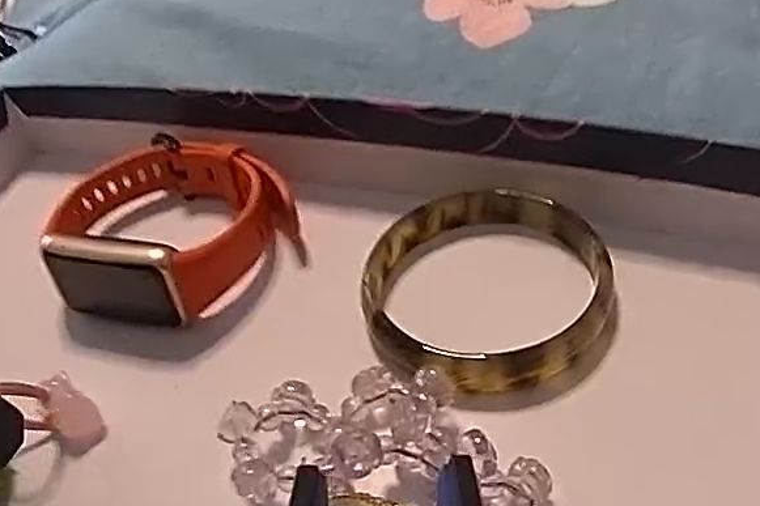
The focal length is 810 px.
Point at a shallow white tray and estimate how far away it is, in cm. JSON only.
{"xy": [739, 463], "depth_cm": 15.5}
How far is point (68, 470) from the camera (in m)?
0.18
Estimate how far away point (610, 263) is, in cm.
18.8
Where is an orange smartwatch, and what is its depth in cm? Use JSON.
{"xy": [128, 280], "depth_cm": 19.7}
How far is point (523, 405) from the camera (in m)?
0.17
